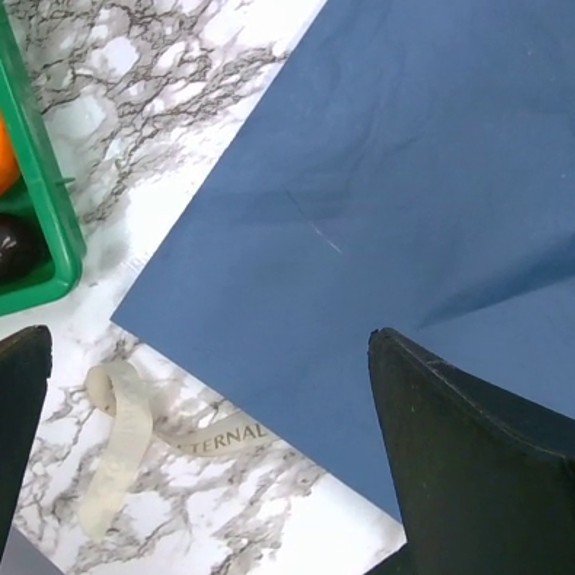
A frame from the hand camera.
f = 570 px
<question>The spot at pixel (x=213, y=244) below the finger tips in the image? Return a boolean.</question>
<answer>False</answer>
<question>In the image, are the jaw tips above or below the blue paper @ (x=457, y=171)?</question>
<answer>Below</answer>
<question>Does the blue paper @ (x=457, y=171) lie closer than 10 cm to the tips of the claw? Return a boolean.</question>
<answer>False</answer>
